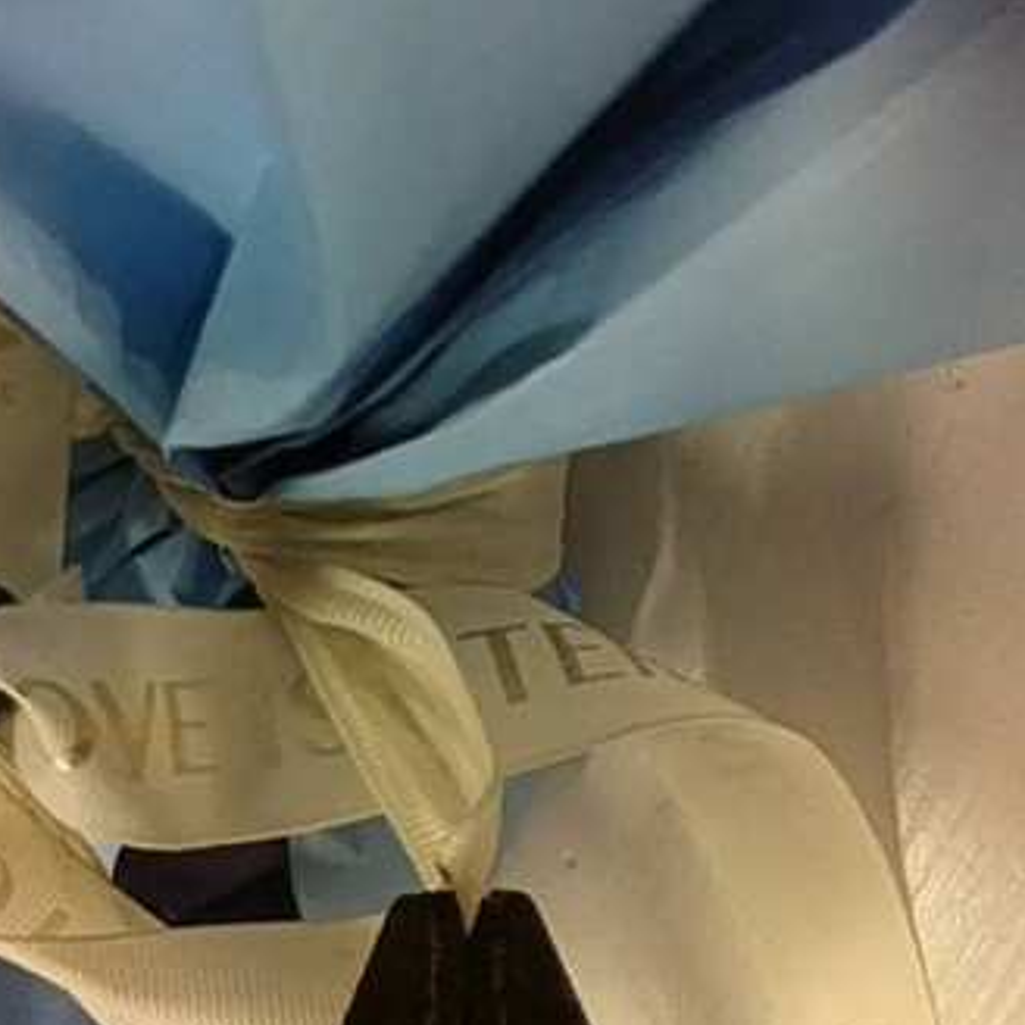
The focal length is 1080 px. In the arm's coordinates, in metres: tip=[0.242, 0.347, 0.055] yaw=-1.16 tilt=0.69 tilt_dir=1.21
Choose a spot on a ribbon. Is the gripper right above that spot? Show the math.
Ribbon: pixel (420, 723)
Spot straight below the gripper: (676, 763)
Error right in the image ≈ -0.008 m
Error up in the image ≈ 0.020 m
Image right, in the arm's axes = (cos(yaw), sin(yaw)) = (cos(-1.16), sin(-1.16)) = (0.399, -0.917)
Image up, in the arm's axes = (-sin(yaw), cos(yaw)) = (0.917, 0.399)
Move = error right * image right + error up * image up = -0.008 * (0.399, -0.917) + 0.020 * (0.917, 0.399) = (0.015, 0.015) m
Target = tip + move = (0.242, 0.347) + (0.015, 0.015) = (0.257, 0.362) m
Length of the move = sqrt(0.015^2 + 0.015^2) = 0.021 m
Lined up (within 0.02 m)? 0.021 >= 0.02, so no
